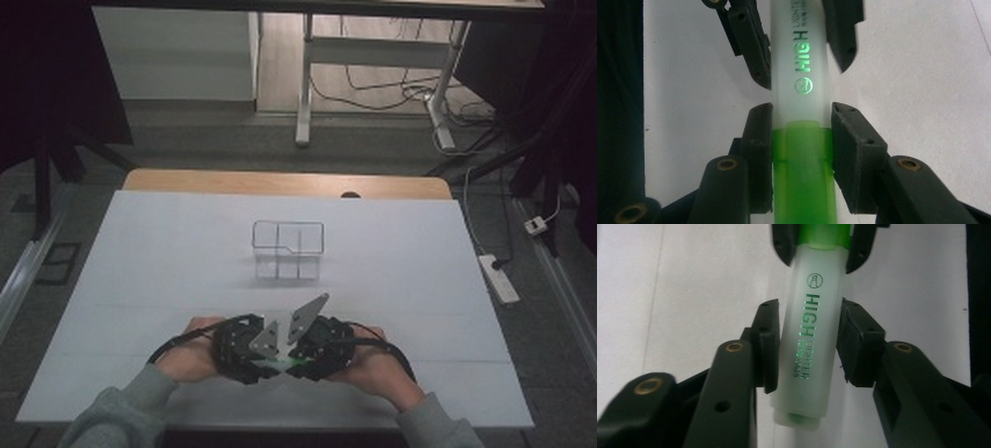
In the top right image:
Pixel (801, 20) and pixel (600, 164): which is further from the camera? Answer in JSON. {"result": "pixel (600, 164)"}
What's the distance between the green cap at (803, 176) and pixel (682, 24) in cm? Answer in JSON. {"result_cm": 12.6}
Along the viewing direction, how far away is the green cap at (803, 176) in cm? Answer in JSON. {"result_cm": 7.9}
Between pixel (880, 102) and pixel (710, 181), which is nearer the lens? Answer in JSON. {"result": "pixel (710, 181)"}
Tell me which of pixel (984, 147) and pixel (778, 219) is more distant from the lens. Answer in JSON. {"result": "pixel (984, 147)"}
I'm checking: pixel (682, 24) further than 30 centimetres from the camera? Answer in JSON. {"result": false}
